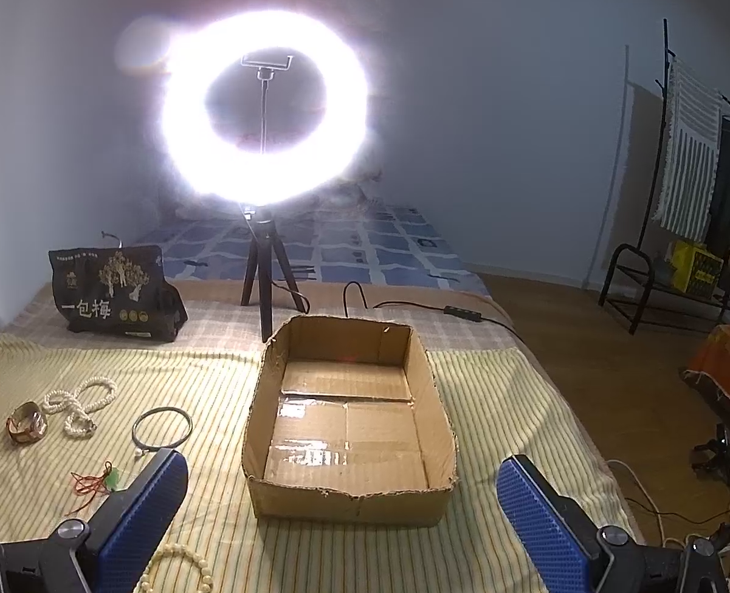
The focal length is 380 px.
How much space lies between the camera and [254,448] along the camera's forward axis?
29.6 centimetres

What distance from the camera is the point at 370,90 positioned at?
158.1 centimetres

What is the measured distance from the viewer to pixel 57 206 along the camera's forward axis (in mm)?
629

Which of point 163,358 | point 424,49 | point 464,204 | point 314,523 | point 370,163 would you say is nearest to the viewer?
point 314,523

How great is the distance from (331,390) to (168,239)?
885 millimetres

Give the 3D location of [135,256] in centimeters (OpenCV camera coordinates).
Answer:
(-32.4, -6.7, 46.0)

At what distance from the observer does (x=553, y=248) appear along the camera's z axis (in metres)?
1.945

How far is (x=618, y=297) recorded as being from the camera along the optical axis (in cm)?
193.8

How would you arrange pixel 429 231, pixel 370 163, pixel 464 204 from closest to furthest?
pixel 370 163 → pixel 429 231 → pixel 464 204

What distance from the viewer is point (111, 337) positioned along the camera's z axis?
0.495 metres

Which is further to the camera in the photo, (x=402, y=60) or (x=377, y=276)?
(x=402, y=60)

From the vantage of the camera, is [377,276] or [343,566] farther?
[377,276]

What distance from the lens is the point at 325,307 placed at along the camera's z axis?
65.5 cm

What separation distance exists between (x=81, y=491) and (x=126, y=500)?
31.1 centimetres

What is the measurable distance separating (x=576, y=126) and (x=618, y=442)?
1.609m

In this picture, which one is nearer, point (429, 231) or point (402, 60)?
point (429, 231)

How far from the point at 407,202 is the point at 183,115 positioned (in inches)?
58.13

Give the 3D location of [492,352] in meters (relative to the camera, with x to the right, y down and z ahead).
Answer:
(0.197, 0.082, 0.552)

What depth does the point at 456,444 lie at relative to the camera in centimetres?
29.3

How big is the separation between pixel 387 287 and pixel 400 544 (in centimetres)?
54.9

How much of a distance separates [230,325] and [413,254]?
63.2 cm

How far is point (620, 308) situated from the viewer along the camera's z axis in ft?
5.709

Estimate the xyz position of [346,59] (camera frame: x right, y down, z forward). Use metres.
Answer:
(-0.019, -0.320, 0.430)
